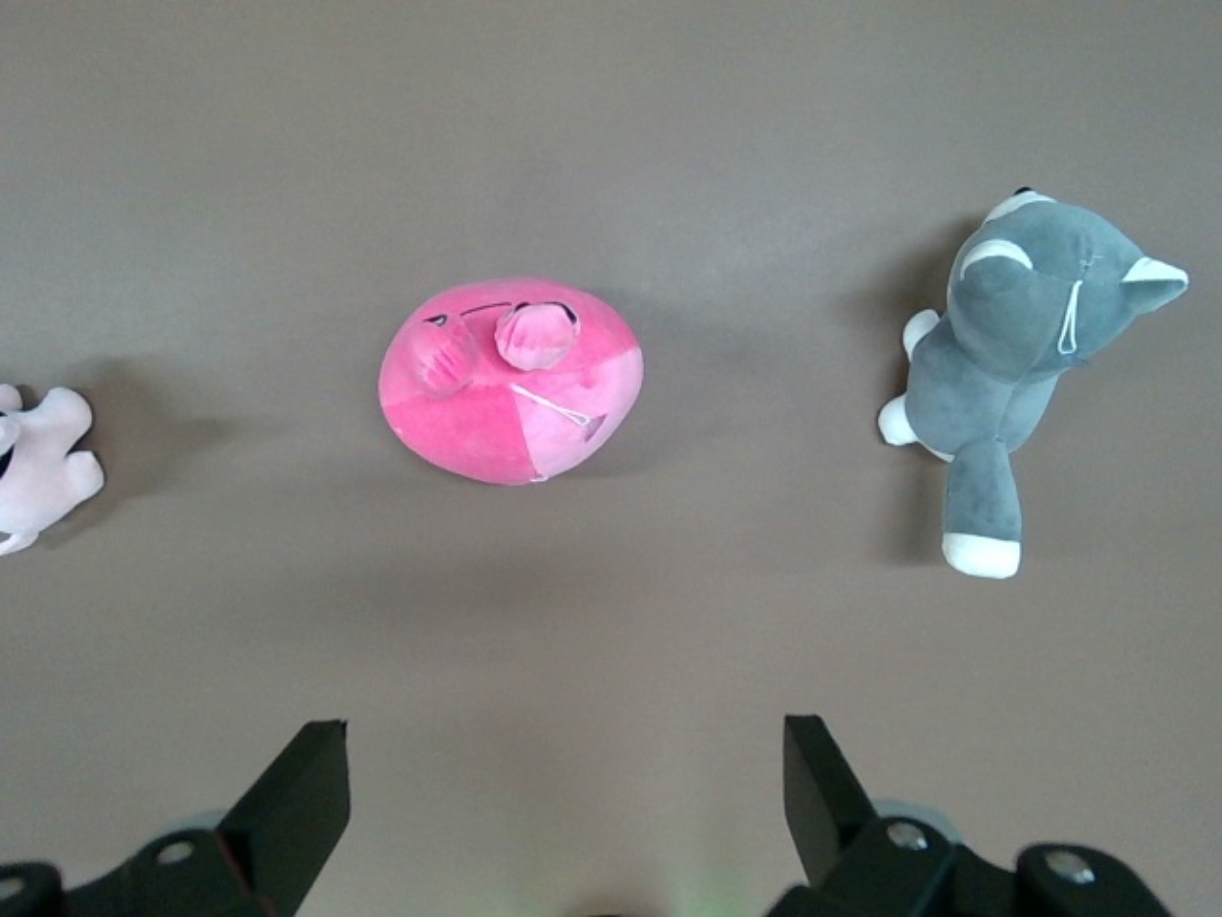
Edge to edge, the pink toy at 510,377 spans 0.165m.
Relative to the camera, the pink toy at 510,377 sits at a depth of 0.467m.
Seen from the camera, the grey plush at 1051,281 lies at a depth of 0.458m.
